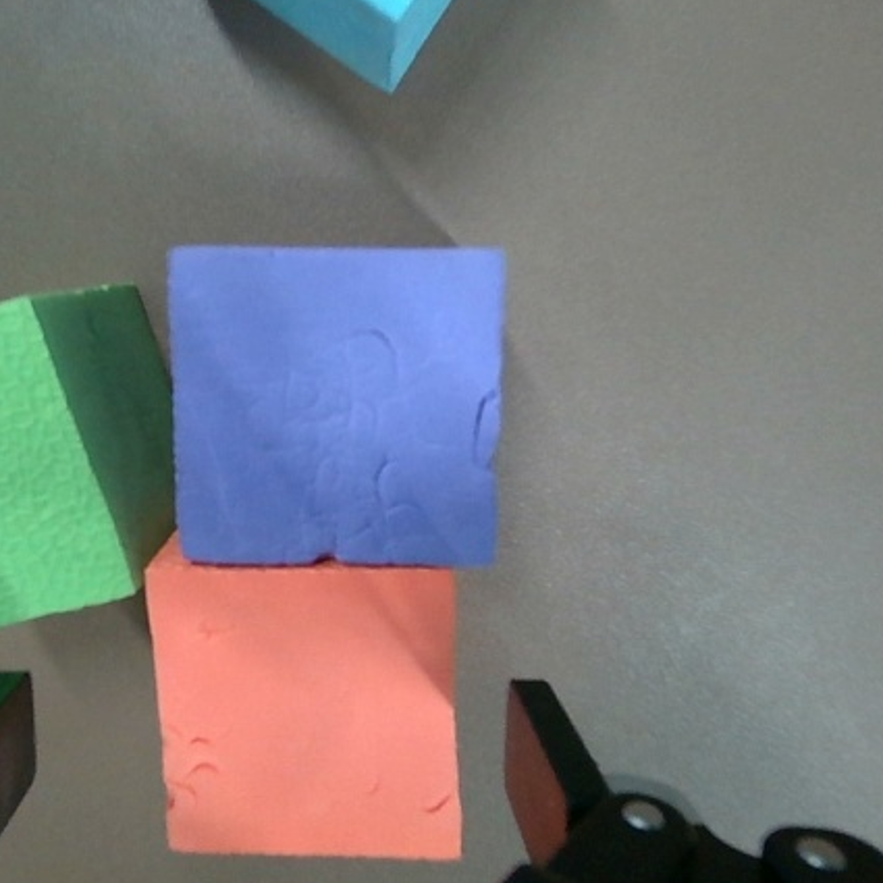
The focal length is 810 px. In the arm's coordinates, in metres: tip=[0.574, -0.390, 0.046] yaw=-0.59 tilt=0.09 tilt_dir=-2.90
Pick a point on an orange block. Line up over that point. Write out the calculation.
Orange block: at (304, 676)
Going straight down, the gripper lands at: (271, 720)
Offset right in the picture ≈ 0.008 m
Offset up in the picture ≈ 0.015 m
Picture right, in the arm's axes = (cos(yaw), sin(yaw)) = (cos(-0.59), sin(-0.59)) = (0.831, -0.556)
Picture up, in the arm's axes = (-sin(yaw), cos(yaw)) = (0.556, 0.831)
Move = offset right × picture right + offset up × picture up = 0.008 × (0.831, -0.556) + 0.015 × (0.556, 0.831) = (0.015, 0.008) m
New position = tip + move = (0.574, -0.390) + (0.015, 0.008) = (0.589, -0.382) m
Distance to move = √(0.015² + 0.008²) = 0.017 m
Already lined up (within 0.02 m)? 0.017 < 0.02, so yes
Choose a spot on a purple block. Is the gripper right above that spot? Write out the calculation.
Purple block: at (337, 370)
Going straight down, the gripper lands at: (271, 720)
Offset right in the picture ≈ 0.015 m
Offset up in the picture ≈ 0.073 m
Picture right, in the arm's axes = (cos(yaw), sin(yaw)) = (cos(-0.59), sin(-0.59)) = (0.831, -0.556)
Picture up, in the arm's axes = (-sin(yaw), cos(yaw)) = (0.556, 0.831)
Move = offset right × picture right + offset up × picture up = 0.015 × (0.831, -0.556) + 0.073 × (0.556, 0.831) = (0.053, 0.052) m
New position = tip + move = (0.574, -0.390) + (0.053, 0.052) = (0.627, -0.338) m
Distance to move = √(0.053² + 0.052²) = 0.074 m
Lined up (within 0.02 m)? 0.074 ≥ 0.02, so no
